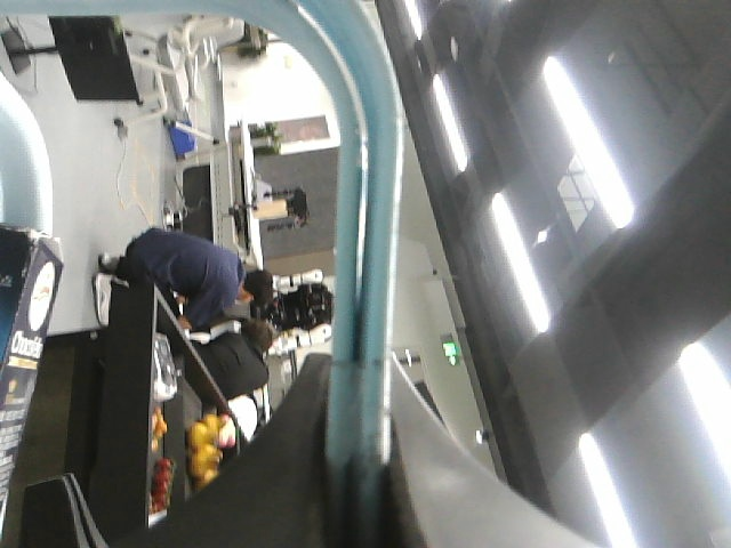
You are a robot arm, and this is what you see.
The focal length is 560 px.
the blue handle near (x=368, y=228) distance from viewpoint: 3.3 inches
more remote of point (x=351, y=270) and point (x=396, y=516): Point (x=351, y=270)
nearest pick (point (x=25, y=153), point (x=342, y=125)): Point (x=342, y=125)
